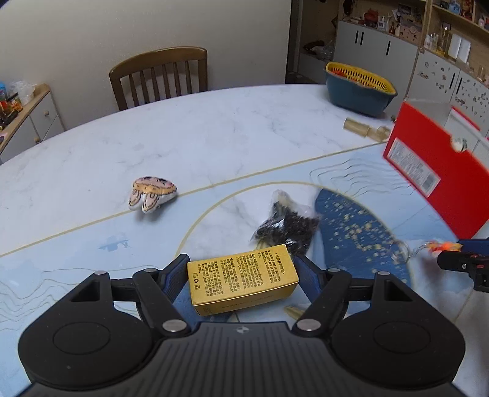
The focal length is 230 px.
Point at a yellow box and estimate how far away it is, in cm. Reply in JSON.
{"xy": [243, 280], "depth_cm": 13.2}
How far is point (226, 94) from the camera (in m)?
0.458
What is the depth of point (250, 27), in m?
0.923
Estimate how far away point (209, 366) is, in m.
0.044
